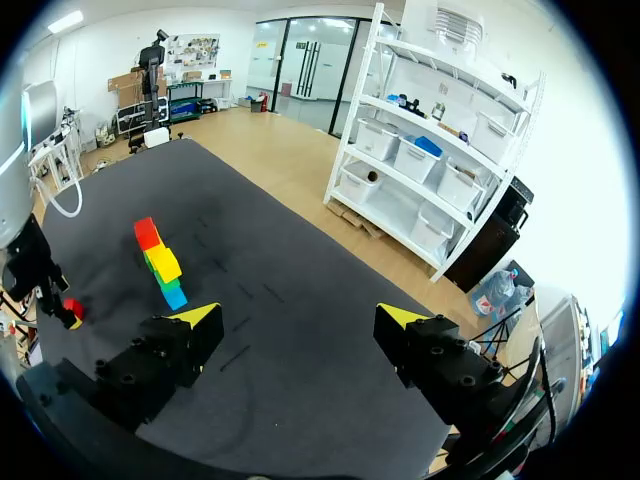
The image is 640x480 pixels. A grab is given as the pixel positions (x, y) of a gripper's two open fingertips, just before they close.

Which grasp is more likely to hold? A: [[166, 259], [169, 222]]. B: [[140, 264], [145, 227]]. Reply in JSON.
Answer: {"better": "B", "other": "slips"}

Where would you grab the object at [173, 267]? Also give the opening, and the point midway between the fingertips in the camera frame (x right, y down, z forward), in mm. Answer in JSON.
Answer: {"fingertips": [[138, 252], [165, 237]], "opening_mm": 48, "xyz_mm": [-221, 17, 242]}

